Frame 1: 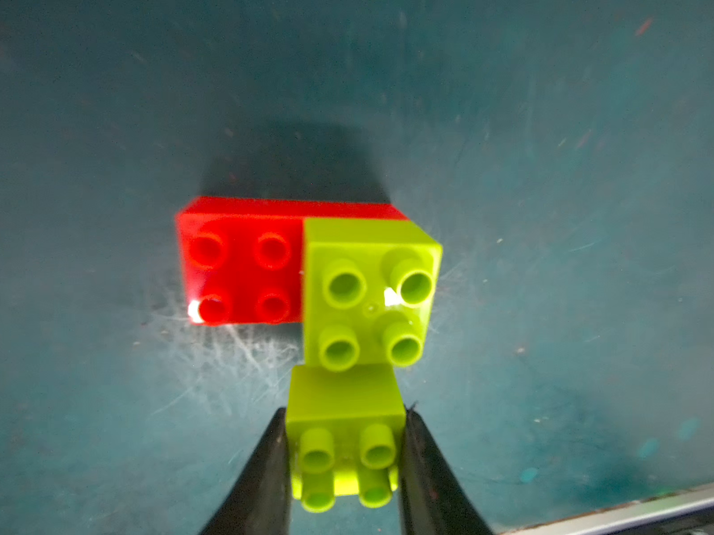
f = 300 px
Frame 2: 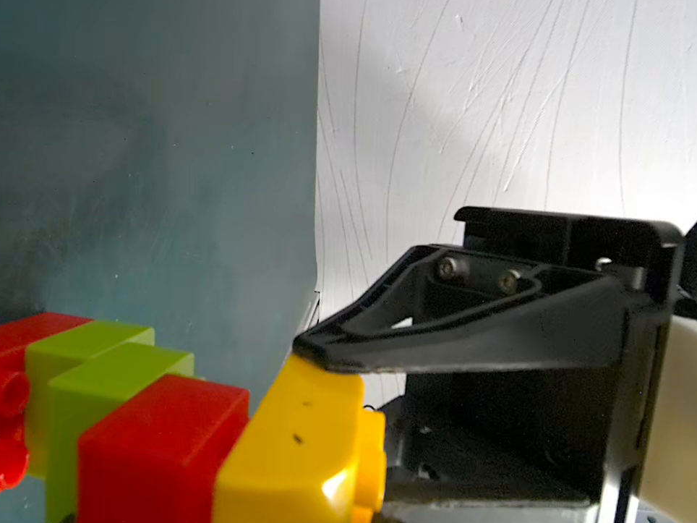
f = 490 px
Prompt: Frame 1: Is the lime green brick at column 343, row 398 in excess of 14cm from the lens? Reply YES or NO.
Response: NO

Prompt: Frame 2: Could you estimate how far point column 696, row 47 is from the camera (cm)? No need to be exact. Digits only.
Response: 59

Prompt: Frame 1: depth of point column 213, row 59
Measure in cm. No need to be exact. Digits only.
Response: 8

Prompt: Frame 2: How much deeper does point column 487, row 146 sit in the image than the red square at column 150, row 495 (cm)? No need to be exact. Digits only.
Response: 55

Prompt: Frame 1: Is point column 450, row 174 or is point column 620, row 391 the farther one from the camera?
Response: point column 620, row 391

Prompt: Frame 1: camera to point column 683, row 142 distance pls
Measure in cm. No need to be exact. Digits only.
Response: 11

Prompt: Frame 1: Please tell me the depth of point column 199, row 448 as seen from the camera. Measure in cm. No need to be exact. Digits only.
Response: 13

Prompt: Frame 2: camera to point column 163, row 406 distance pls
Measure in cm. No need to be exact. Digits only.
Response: 8

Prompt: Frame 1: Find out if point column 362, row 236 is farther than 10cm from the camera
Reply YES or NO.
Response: NO

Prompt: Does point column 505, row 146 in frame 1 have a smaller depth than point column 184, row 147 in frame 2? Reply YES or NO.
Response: YES

